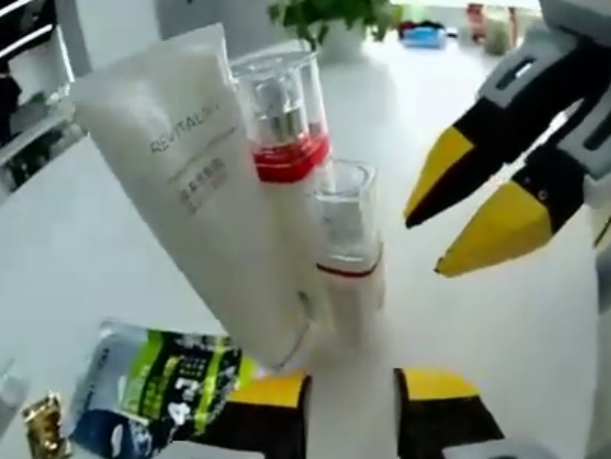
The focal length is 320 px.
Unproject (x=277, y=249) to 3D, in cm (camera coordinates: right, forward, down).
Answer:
(-1.3, 14.3, 0.9)

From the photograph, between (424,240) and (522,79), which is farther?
(424,240)

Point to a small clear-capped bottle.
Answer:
[348, 244]

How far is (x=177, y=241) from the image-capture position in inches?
3.86

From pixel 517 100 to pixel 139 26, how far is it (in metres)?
3.151

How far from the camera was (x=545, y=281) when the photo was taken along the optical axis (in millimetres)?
195

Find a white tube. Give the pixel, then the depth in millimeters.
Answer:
(198, 185), 98 millimeters

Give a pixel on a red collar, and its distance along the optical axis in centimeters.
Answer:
[292,161], 13.2 centimeters

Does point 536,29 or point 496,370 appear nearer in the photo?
point 536,29

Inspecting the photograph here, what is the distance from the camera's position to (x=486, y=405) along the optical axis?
0.477 feet

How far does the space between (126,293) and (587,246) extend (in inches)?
17.00

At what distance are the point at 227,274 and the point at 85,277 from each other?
11.55 inches

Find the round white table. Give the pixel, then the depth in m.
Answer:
(100, 252), 0.331 m

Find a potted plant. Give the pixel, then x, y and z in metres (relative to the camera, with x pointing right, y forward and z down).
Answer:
(334,3), at (0.059, 0.711, -0.607)

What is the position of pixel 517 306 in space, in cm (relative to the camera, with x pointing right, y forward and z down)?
(14.9, 18.7, 5.7)

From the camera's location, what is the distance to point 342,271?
0.457 ft

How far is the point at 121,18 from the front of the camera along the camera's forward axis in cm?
198.2

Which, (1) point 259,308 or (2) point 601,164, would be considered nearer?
(2) point 601,164

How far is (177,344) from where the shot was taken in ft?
0.720

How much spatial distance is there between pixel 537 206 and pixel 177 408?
22.8cm

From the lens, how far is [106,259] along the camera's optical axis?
0.317m

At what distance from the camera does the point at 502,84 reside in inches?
4.56
